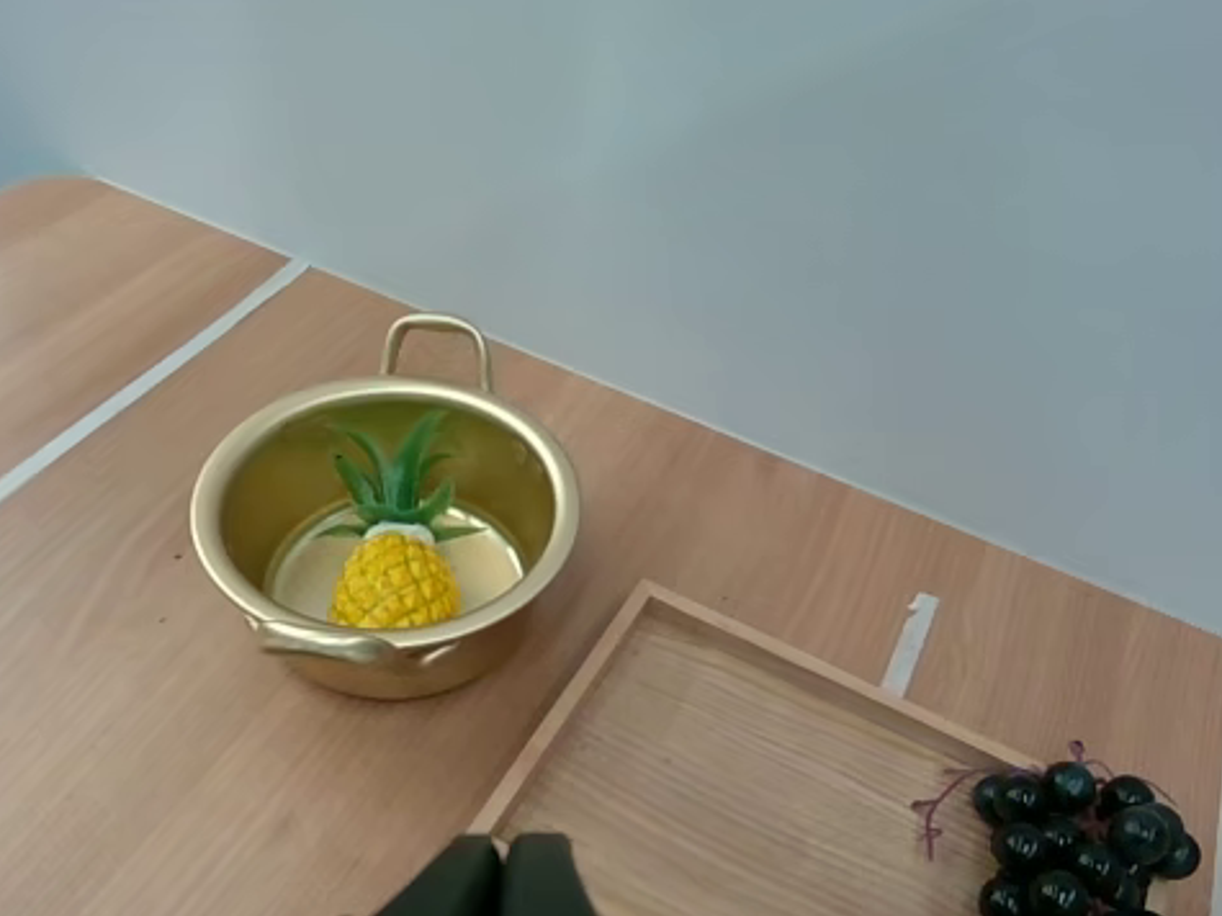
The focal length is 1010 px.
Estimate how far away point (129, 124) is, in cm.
64.9
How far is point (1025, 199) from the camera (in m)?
0.430
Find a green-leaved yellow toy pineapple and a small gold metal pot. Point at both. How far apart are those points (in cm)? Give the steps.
Green-leaved yellow toy pineapple: at (389, 580), depth ≈ 43.1 cm
Small gold metal pot: at (382, 670), depth ≈ 40.1 cm
Gap across the image ≈ 3.7 cm
Depth gap = 43.1 − 40.1 = 3.0 cm
Straight-line distance = √(gap across the image² + depth gap²) = √(3.7² + 3.0²) = 4.8 cm
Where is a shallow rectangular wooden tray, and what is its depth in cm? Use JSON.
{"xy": [744, 804], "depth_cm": 43.3}
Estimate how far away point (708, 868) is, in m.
0.412
